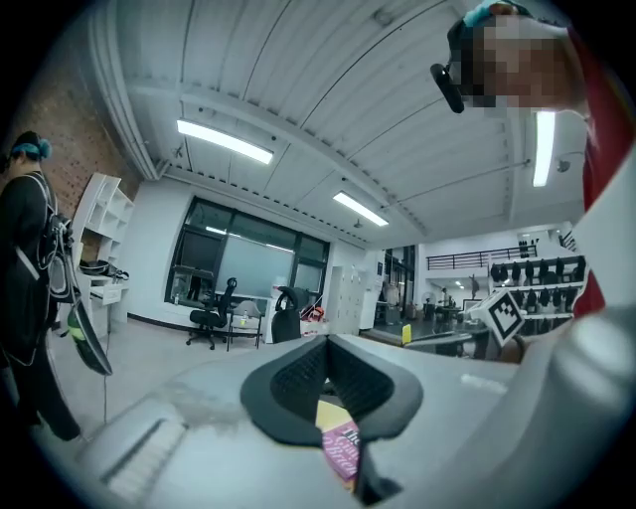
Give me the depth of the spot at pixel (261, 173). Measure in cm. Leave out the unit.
220.1

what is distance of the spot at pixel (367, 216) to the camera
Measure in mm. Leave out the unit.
2397

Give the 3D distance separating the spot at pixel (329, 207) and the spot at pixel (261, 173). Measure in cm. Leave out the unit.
143.7

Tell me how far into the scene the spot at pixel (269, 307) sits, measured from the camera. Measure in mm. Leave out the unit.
2614

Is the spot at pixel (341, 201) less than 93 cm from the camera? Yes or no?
no

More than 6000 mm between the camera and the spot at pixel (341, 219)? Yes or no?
no

